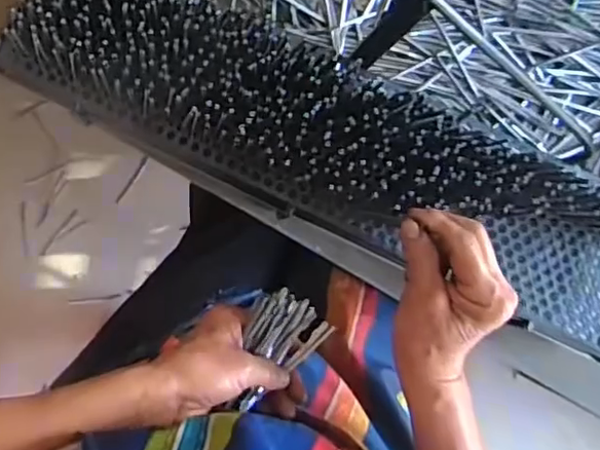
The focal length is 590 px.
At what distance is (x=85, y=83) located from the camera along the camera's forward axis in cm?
49.3

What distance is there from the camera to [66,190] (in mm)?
1078

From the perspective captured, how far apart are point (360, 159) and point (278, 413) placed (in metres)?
0.211

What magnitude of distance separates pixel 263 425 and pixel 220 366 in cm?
6.0

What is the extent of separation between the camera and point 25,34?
0.453 m

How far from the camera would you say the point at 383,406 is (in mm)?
587

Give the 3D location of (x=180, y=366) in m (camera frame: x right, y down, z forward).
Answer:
(-0.090, 0.100, 0.442)

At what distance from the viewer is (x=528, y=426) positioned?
47.14 inches

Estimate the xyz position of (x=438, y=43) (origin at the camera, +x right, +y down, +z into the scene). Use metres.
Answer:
(0.141, -0.192, 0.621)

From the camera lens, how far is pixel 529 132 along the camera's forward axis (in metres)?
0.645

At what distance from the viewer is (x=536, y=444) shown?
1195 mm

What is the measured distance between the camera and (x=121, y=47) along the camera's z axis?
1.506 feet

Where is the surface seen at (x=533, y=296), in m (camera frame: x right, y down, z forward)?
(0.192, 0.055, 0.551)

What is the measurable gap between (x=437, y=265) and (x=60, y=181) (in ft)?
2.805

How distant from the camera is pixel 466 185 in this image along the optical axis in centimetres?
50.1
